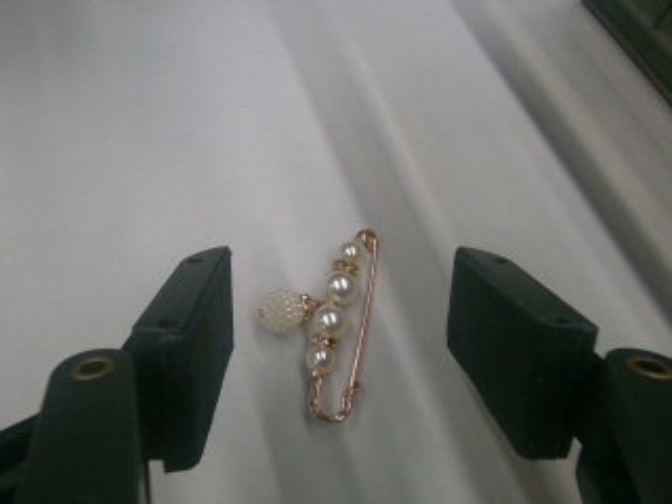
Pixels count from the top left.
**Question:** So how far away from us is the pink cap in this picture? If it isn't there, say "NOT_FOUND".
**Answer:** NOT_FOUND

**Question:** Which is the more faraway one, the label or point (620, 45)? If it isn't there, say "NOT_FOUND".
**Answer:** NOT_FOUND

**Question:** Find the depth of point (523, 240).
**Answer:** 5.9in.

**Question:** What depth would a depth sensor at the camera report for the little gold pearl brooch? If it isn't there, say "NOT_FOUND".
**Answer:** 5.1in.

